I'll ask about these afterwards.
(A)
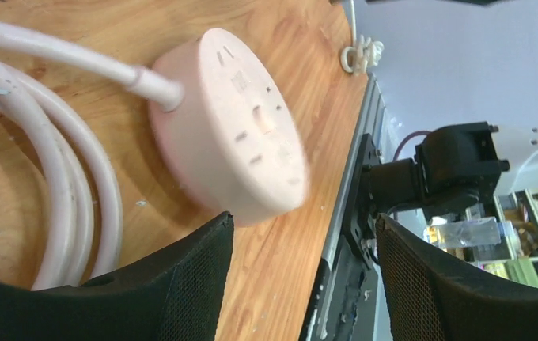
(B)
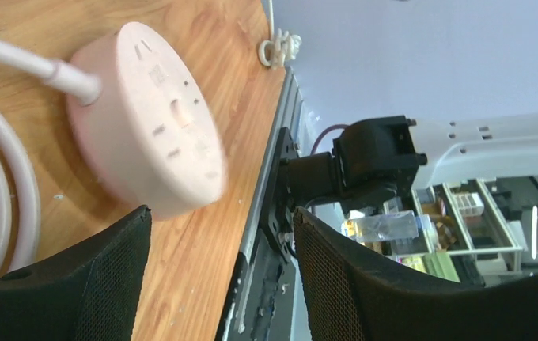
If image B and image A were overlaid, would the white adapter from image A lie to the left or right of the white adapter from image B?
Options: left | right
right
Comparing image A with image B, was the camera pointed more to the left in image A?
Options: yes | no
yes
